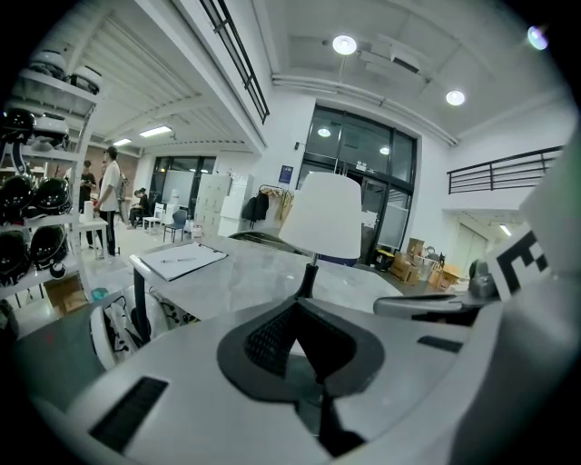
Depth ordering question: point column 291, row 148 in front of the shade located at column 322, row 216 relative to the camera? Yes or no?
No.
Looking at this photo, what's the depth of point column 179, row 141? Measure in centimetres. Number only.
311.4
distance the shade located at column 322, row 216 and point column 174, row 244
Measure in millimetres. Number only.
664
